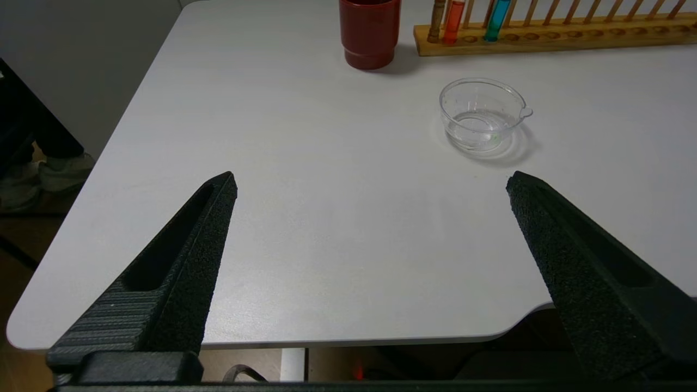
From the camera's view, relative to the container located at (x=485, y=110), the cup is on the left.
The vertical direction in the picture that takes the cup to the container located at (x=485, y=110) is down.
